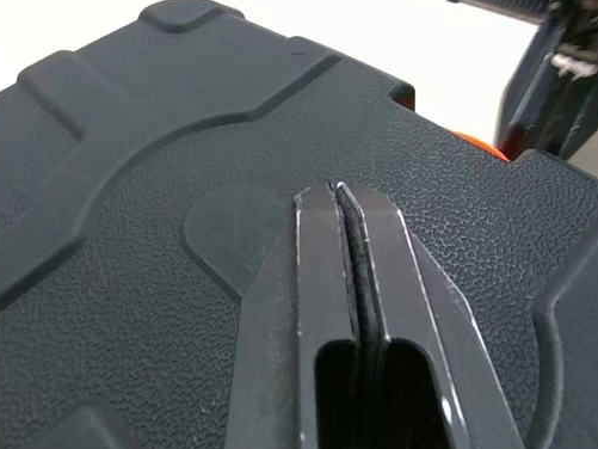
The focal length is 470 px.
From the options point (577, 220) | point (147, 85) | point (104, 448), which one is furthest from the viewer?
point (147, 85)

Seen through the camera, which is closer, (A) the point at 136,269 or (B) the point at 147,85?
(A) the point at 136,269

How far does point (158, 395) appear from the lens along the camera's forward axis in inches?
3.78

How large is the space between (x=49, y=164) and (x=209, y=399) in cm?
9.3

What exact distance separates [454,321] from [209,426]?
0.184 feet

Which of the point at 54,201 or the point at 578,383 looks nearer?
the point at 578,383

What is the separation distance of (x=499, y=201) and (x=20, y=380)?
118mm

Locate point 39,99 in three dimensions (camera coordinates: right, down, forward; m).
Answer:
(-0.093, -0.045, 0.168)

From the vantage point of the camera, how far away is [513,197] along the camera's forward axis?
118 millimetres

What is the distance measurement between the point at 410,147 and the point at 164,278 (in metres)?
0.07

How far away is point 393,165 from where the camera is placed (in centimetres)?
12.9

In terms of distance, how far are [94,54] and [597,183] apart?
0.595ft

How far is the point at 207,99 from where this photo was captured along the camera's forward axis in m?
0.15

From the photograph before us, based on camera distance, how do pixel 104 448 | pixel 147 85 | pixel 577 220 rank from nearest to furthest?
1. pixel 104 448
2. pixel 577 220
3. pixel 147 85

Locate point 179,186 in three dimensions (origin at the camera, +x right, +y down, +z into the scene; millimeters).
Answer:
(-33, -11, 131)

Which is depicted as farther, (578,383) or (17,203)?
(17,203)

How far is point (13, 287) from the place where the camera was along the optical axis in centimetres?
11.3

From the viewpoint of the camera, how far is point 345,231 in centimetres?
7.4

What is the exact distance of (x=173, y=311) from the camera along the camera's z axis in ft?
0.35

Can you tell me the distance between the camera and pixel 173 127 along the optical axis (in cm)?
14.6

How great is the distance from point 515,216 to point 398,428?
7.4cm

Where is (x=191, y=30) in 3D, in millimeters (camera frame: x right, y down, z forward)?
(-44, -79, 190)

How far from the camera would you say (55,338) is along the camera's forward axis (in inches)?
4.19
